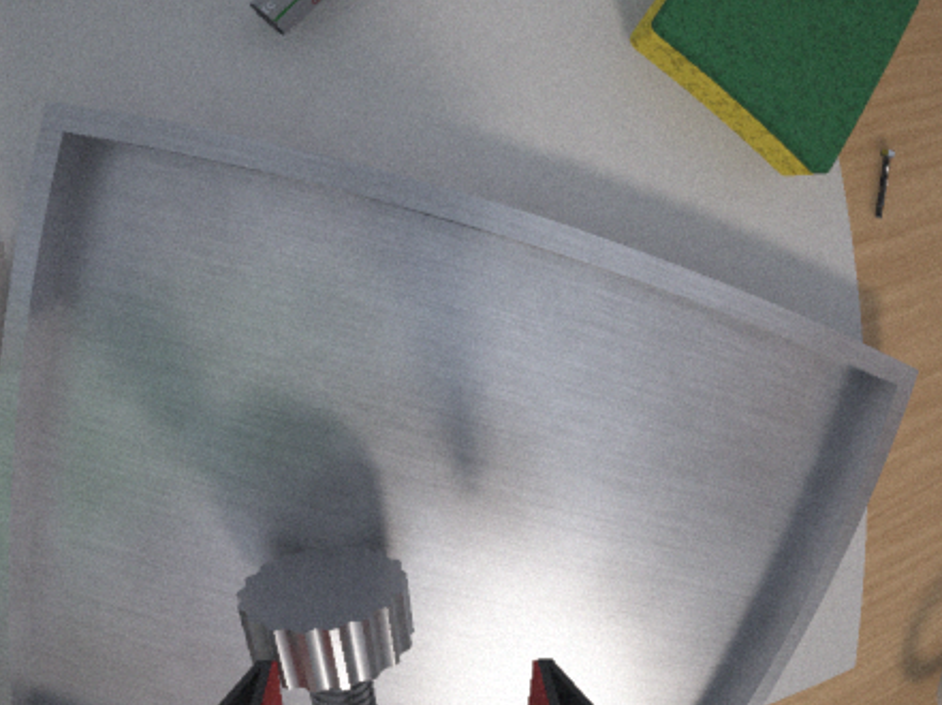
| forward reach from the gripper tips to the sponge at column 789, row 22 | 3.4 centimeters |
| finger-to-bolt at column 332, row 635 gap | 2.5 centimeters |
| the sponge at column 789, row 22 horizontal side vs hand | Right |
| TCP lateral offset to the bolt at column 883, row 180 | 15.8 centimeters to the right |
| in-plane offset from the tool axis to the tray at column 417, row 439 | 0.4 centimeters to the right; 5.2 centimeters up |
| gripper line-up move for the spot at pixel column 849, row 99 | 12.7 centimeters to the right; 15.9 centimeters up |
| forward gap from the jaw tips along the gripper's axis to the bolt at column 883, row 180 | 5.5 centimeters |
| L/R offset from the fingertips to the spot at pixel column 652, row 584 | 8.4 centimeters to the right |
